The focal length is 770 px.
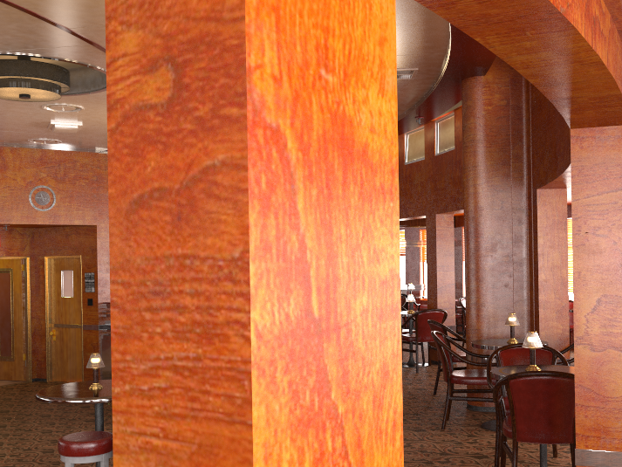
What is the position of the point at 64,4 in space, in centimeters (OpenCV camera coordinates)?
(-166, -154, 537)

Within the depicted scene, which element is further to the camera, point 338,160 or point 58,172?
point 58,172

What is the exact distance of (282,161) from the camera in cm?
97

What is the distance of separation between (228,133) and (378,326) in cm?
37

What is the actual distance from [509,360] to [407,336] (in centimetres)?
440

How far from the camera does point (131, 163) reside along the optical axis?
3.47ft

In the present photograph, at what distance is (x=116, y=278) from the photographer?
107 cm

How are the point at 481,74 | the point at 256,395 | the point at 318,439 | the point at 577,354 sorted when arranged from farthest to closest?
the point at 481,74
the point at 577,354
the point at 318,439
the point at 256,395

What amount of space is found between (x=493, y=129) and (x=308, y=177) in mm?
6512

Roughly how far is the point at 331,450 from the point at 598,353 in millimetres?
2881

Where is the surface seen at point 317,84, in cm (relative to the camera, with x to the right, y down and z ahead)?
(1, -20, 103)

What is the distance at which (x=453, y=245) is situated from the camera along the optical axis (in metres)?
10.5

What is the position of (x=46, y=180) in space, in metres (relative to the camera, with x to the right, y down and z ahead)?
(-3.88, -0.78, 11.59)

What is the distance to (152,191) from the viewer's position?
1030 mm

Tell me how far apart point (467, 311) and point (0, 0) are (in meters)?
4.69

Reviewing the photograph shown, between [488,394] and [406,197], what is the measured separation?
15.3 feet

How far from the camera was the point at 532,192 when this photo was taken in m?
7.03

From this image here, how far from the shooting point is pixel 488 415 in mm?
7001

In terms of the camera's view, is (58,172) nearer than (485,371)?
No

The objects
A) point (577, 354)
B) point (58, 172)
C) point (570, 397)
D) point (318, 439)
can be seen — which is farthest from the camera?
point (58, 172)

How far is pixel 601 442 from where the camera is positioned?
140 inches

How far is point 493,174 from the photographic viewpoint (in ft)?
23.7

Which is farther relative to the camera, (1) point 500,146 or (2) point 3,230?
(2) point 3,230
